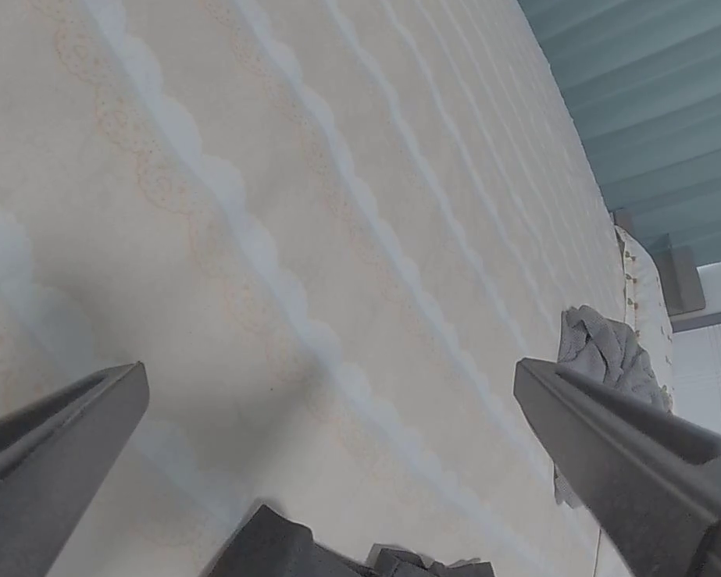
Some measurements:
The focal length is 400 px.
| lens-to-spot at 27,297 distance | 9.6 centimetres |
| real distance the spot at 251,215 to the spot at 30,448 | 12.1 centimetres |
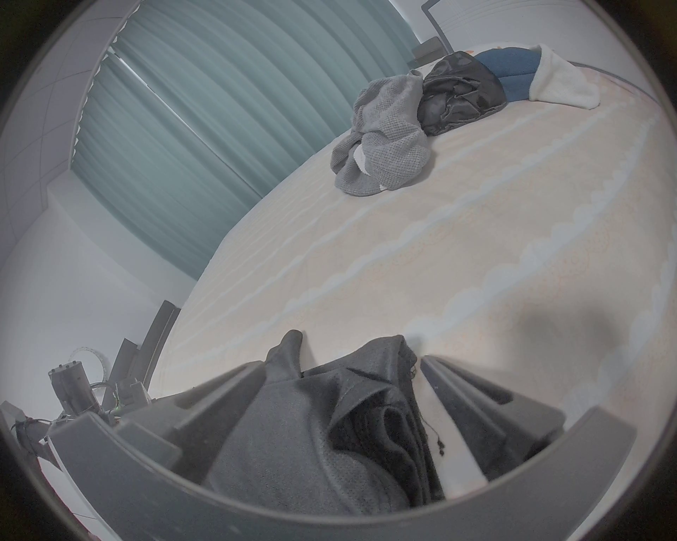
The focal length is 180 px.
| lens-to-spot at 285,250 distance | 29.2 centimetres |
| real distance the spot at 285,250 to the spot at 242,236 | 50.5 centimetres |
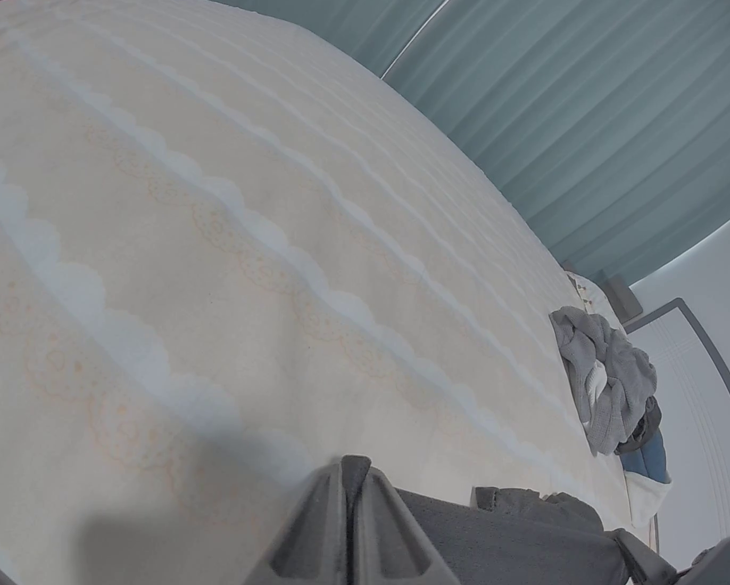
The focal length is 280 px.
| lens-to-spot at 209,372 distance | 7.6 centimetres |
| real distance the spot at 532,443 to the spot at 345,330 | 17.4 centimetres |
